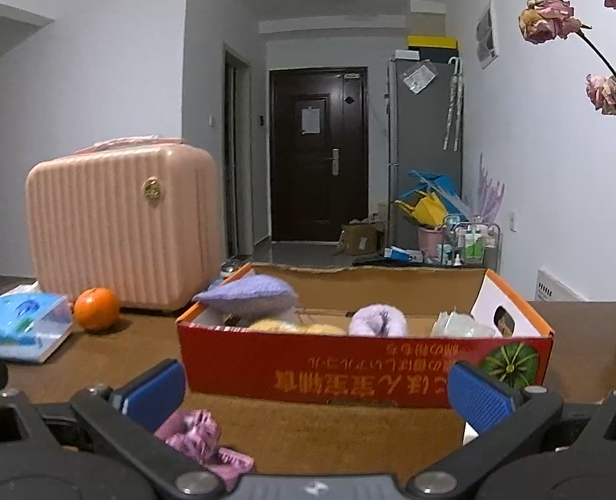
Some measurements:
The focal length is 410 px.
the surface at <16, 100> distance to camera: 283 centimeters
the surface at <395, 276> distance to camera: 53 centimeters
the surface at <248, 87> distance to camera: 410 centimeters
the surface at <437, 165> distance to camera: 295 centimeters
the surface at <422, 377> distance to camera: 32 centimeters
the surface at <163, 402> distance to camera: 11 centimeters
